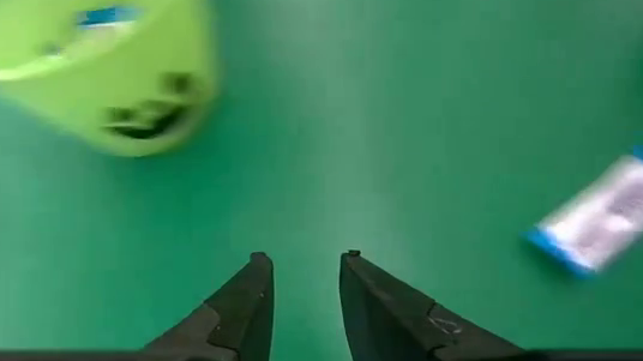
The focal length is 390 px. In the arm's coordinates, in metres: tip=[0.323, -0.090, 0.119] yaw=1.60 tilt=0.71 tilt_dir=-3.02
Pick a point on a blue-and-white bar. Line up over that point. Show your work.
Blue-and-white bar: pixel (602, 216)
Where the gripper would land: (308, 308)
Gap right in the picture ≈ 0.166 m
Gap up in the picture ≈ 0.046 m
Picture right, in the arm's axes = (cos(yaw), sin(yaw)) = (cos(1.60), sin(1.60)) = (-0.029, 1.000)
Picture up, in the arm's axes = (-sin(yaw), cos(yaw)) = (-1.000, -0.029)
Move = gap right × picture right + gap up × picture up = 0.166 × (-0.029, 1.000) + 0.046 × (-1.000, -0.029) = (-0.051, 0.165) m
New position = tip + move = (0.323, -0.090) + (-0.051, 0.165) = (0.272, 0.075) m
Length of the move = √((-0.051)² + 0.165²) = 0.173 m
Already lined up (within 0.02 m)? 0.173 ≥ 0.02, so no
